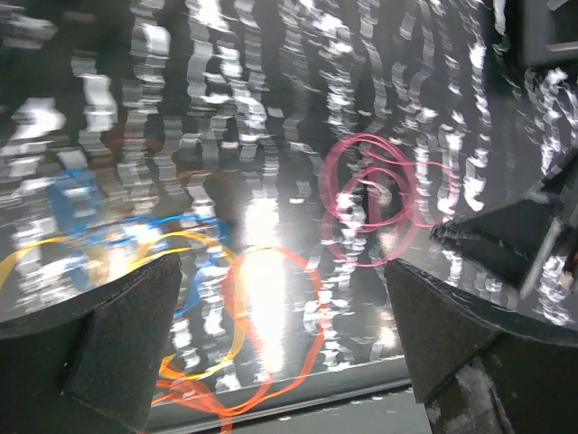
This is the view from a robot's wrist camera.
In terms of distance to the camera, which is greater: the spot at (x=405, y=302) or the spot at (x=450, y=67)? the spot at (x=450, y=67)
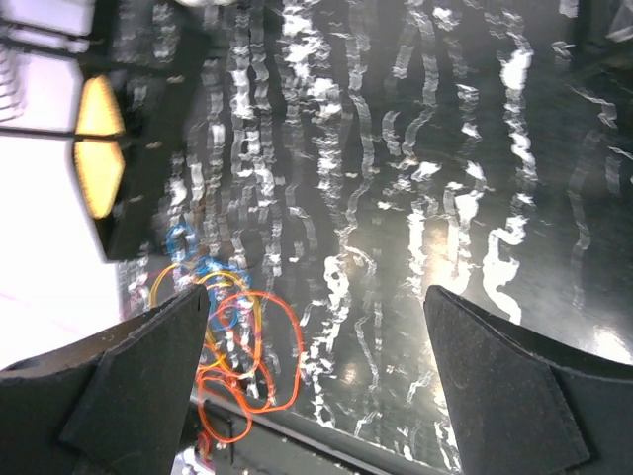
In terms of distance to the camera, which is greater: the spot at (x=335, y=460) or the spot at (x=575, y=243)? the spot at (x=335, y=460)
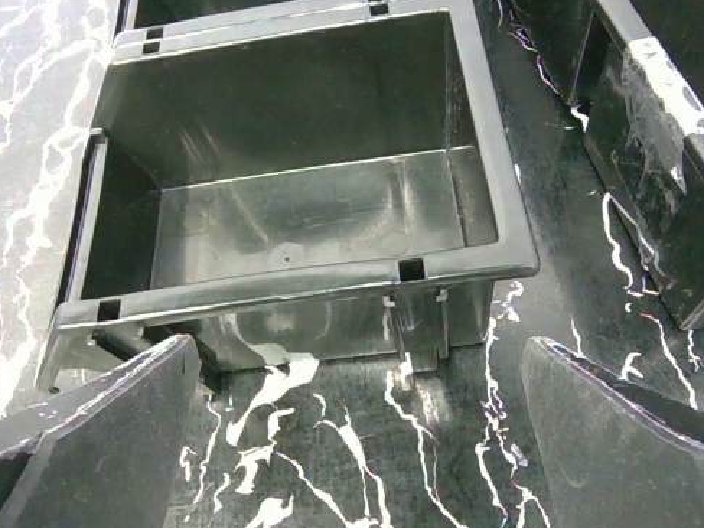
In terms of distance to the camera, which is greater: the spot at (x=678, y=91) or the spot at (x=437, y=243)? the spot at (x=437, y=243)
